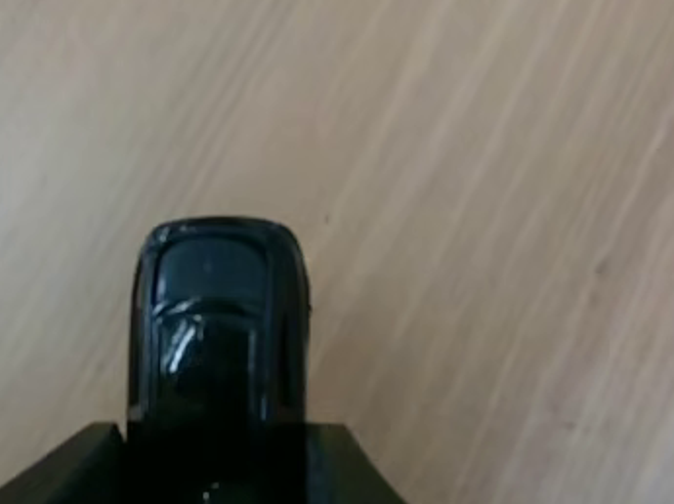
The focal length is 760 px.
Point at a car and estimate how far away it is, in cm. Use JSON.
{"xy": [221, 290], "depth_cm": 11.5}
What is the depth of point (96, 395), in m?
0.153
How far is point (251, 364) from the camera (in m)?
0.113
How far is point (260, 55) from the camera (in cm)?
16.3
